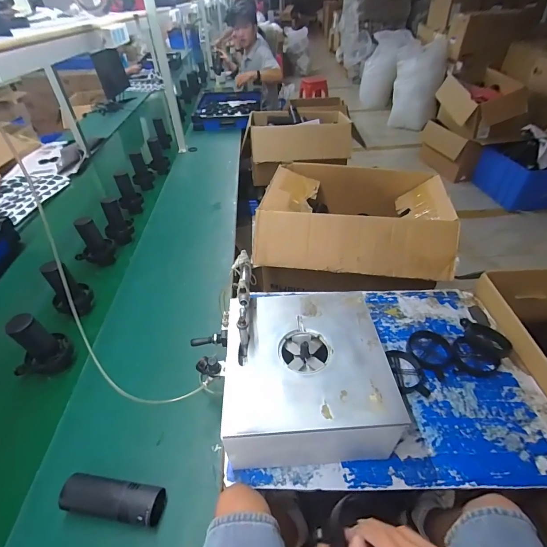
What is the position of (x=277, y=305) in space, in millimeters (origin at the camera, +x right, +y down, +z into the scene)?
(9, 70, 693)

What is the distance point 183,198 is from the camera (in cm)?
140.3

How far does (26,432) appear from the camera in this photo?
675 millimetres

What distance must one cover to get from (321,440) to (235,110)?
7.627 ft

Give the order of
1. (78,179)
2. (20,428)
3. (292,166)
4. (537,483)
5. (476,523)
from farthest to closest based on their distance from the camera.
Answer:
1. (78,179)
2. (292,166)
3. (20,428)
4. (537,483)
5. (476,523)

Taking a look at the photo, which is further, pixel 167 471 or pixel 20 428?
pixel 20 428

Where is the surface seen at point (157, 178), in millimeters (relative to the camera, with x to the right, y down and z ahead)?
(-599, -492, 1640)

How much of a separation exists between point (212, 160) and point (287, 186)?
0.627 metres

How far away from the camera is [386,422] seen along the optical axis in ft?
1.627

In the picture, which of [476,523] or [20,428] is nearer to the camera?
[476,523]

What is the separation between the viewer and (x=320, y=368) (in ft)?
1.902

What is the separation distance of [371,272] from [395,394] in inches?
20.01

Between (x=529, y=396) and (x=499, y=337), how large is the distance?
146 millimetres

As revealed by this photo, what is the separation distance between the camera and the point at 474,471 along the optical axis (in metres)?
0.582

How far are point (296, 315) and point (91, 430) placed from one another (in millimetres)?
476

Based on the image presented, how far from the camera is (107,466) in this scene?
60.0 cm

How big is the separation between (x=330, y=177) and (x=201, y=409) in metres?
1.053

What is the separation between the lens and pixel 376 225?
95.9 centimetres

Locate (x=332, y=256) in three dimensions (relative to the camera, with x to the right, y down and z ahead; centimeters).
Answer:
(19.0, -5.5, 100.9)

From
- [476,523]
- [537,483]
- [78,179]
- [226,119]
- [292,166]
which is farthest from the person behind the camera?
[226,119]

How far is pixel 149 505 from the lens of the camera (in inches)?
20.04

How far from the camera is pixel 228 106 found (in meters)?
2.404

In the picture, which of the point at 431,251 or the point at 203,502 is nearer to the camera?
the point at 203,502
